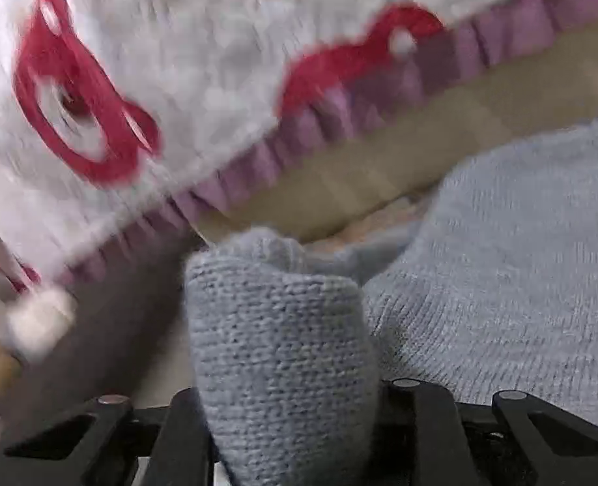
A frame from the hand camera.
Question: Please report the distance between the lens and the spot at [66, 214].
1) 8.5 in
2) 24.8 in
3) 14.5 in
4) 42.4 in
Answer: 2) 24.8 in

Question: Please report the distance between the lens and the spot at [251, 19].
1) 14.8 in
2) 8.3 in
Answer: 1) 14.8 in

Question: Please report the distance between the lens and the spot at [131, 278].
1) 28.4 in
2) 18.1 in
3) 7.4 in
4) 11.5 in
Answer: 2) 18.1 in

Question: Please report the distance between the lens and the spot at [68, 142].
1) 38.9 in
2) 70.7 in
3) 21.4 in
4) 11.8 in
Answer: 3) 21.4 in

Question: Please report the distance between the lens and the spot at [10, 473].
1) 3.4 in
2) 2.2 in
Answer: 2) 2.2 in

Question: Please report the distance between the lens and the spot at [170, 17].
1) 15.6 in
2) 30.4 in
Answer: 1) 15.6 in

